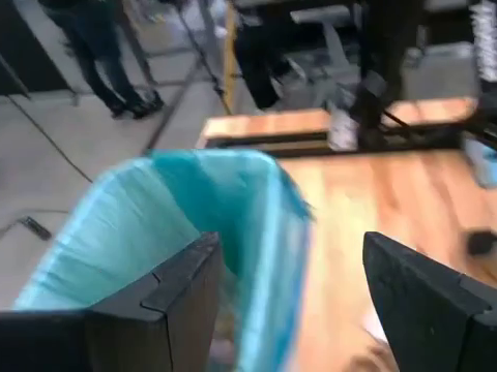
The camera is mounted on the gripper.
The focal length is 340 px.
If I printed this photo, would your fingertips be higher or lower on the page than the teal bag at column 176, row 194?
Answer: lower
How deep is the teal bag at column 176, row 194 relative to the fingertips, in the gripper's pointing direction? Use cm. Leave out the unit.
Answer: 23.0
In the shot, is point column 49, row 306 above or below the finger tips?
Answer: below
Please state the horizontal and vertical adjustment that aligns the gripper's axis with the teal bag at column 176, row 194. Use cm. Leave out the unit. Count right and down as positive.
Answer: (-10.8, 6.9)
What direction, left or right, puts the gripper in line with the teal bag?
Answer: left
